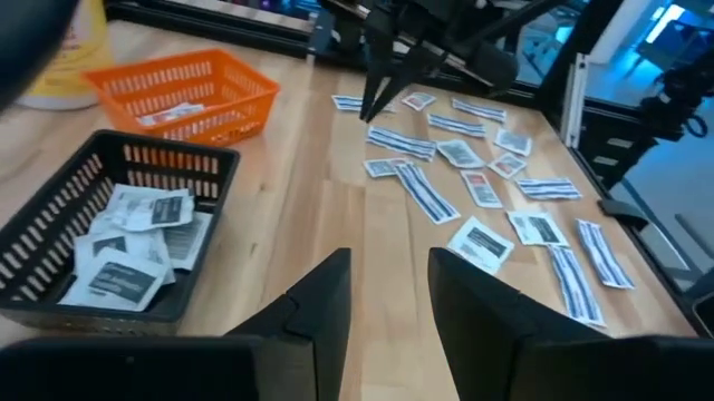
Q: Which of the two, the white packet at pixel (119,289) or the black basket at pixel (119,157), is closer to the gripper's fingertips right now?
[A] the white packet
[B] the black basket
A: A
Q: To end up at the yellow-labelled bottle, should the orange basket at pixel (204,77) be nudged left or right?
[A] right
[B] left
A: B
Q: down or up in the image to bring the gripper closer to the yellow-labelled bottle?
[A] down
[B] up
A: B
